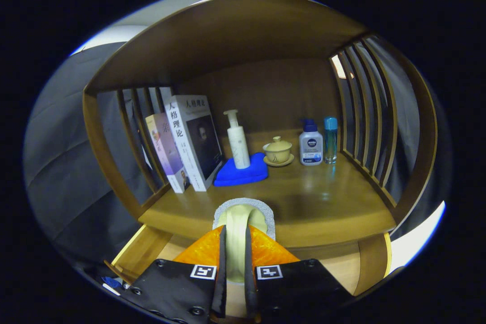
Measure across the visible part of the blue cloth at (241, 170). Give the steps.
Physical size ~ 13.1 cm
Endpoints: (216, 176), (266, 165)
Size in the image = sqrt((266 - 216)**2 + (176 - 165)**2) = 51 px
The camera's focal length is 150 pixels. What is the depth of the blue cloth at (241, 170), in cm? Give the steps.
Depth = focal length * physical size / size in the image = 150 * 13.1 / 51 = 38.5 cm
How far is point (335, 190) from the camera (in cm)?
25.4
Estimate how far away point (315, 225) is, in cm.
19.5
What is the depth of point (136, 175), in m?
0.748
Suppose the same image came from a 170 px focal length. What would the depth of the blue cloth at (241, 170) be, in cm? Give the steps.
Depth = focal length * physical size / size in the image = 170 * 13.1 / 51 = 43.7 cm
